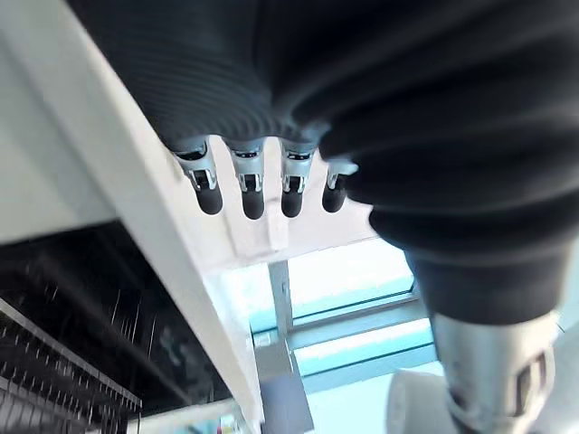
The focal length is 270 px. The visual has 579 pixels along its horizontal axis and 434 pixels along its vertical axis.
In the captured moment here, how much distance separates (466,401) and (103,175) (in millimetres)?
222

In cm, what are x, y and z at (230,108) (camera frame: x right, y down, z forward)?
(-1.9, -3.3, 7.8)

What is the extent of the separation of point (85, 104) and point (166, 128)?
0.282ft

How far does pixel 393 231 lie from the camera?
0.078m

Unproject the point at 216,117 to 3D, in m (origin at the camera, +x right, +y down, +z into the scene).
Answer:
(-0.024, -0.032, 0.082)

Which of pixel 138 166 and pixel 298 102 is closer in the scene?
pixel 298 102

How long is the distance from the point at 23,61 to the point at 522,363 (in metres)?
0.228

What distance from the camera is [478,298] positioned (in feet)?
0.245

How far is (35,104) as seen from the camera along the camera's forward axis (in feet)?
0.446

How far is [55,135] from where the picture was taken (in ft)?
0.489

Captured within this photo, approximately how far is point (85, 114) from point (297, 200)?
130 millimetres

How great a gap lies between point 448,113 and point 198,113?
0.216ft

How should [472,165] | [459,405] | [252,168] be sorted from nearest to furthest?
[472,165] < [459,405] < [252,168]

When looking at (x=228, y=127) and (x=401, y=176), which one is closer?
(x=401, y=176)

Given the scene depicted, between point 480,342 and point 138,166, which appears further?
point 138,166

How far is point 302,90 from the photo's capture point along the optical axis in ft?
0.200

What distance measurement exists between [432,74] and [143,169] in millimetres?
175

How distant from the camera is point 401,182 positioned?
6.3 centimetres

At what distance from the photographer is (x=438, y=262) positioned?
2.89 inches

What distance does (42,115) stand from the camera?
0.140 meters

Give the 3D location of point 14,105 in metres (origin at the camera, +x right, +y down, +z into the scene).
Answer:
(-0.139, -0.059, 0.133)

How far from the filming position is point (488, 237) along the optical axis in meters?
0.061

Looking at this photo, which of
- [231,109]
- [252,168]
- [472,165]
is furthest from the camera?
[252,168]
